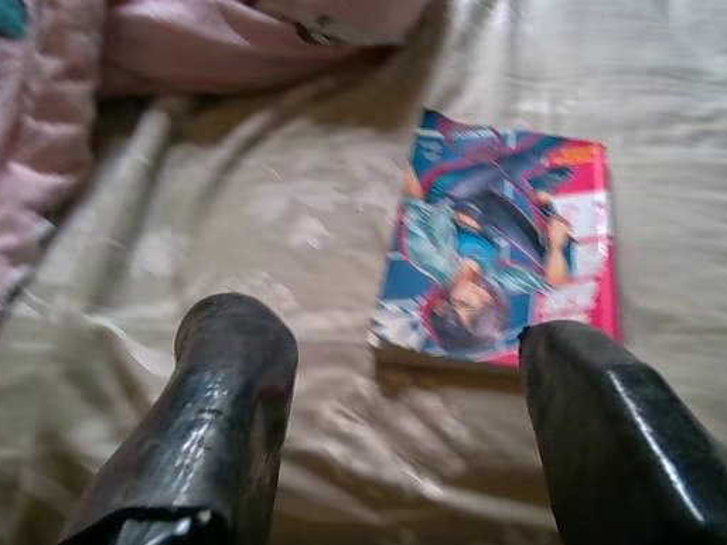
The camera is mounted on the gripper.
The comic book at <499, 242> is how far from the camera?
361mm.

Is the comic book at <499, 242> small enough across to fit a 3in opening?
No.

